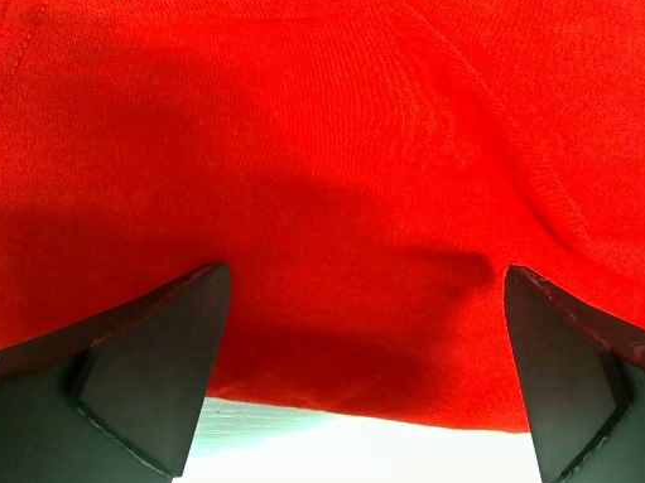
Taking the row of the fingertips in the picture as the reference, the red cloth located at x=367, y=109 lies above it.
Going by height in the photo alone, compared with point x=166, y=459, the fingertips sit higher.
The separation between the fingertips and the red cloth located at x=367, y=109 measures 5.0 cm.
